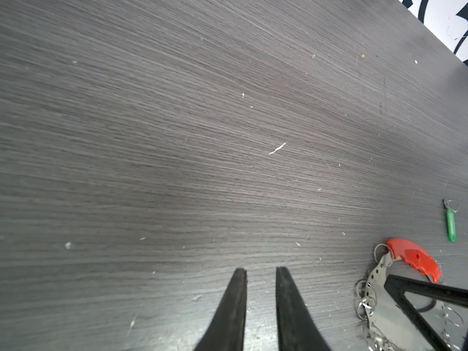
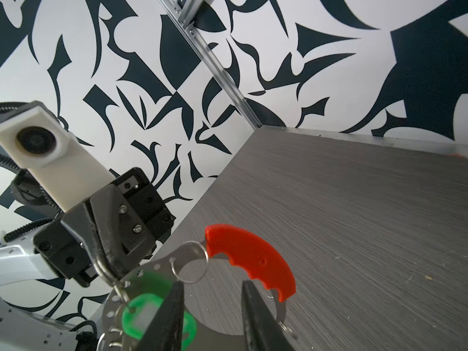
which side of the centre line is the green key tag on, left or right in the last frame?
left
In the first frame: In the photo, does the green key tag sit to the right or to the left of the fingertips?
right
